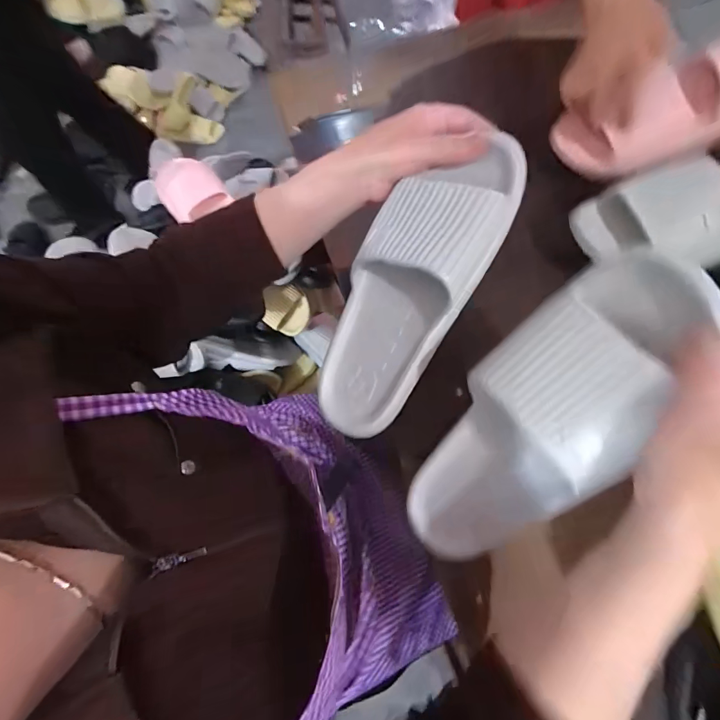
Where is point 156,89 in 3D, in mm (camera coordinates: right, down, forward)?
(-816, -1089, 1553)

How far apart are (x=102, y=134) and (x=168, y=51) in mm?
494

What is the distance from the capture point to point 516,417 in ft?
0.830

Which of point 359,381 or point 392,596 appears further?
point 392,596

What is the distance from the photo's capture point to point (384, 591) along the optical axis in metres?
0.512

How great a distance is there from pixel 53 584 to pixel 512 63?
871mm

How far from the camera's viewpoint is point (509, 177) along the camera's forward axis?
305mm

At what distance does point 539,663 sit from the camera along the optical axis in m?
0.229

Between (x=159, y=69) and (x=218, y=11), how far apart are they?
0.589m

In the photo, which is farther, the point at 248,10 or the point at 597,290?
the point at 248,10

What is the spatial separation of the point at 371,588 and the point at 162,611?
1.297 ft

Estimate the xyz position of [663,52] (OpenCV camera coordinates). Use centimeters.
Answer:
(33.4, -33.7, 41.4)

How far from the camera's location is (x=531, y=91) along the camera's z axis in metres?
0.710

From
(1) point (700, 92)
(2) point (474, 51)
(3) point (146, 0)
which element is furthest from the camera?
(3) point (146, 0)

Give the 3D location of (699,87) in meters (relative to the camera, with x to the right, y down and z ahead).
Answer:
(0.404, -0.324, 0.447)

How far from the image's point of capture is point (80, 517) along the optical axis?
161 millimetres

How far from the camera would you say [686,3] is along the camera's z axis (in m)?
0.518

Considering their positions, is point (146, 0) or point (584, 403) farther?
point (146, 0)

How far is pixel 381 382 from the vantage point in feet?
1.176

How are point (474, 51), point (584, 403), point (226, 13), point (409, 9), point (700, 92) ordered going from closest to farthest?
1. point (584, 403)
2. point (700, 92)
3. point (474, 51)
4. point (226, 13)
5. point (409, 9)

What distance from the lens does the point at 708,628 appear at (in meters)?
0.252

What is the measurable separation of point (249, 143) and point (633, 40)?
66.70 inches

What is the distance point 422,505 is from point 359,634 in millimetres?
257
